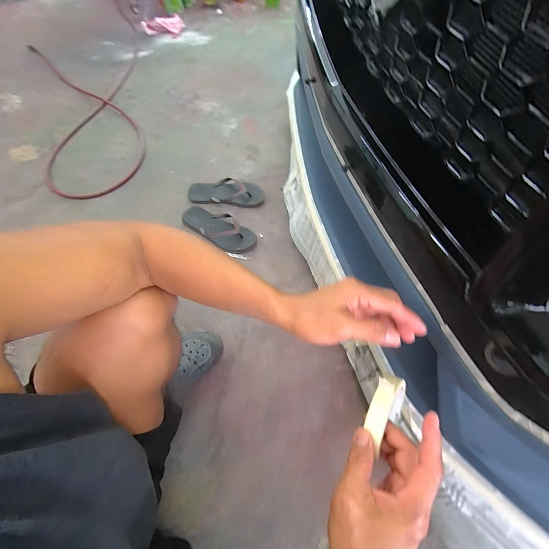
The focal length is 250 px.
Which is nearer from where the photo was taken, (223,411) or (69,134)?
(223,411)

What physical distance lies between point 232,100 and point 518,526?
1.543 metres

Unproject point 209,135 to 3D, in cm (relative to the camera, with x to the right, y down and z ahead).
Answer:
(-26.9, -57.2, 104.8)

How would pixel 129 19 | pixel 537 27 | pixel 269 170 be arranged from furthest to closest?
1. pixel 129 19
2. pixel 269 170
3. pixel 537 27

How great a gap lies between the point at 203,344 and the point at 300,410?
0.284 m

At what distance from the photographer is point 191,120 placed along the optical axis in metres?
1.067

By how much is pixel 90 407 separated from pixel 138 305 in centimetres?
12.1

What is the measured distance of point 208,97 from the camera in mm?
1188

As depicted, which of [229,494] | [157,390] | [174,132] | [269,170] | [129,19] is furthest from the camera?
[129,19]

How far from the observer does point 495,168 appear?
254 millimetres

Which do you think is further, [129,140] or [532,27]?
[129,140]

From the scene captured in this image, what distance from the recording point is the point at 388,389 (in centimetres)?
27.4

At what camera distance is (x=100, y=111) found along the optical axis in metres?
1.096

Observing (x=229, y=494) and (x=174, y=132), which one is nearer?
(x=229, y=494)

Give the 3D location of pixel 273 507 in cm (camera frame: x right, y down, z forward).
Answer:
(-0.1, 48.7, 53.1)

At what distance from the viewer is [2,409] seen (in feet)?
0.608

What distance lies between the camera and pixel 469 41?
0.234m

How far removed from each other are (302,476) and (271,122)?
4.079 feet

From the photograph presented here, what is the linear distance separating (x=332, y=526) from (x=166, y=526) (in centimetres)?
49.5

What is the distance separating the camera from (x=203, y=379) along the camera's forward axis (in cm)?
65.4

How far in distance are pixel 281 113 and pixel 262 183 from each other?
41.4cm

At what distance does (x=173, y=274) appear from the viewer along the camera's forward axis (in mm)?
319

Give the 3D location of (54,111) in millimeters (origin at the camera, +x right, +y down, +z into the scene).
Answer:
(-955, -707, 1103)
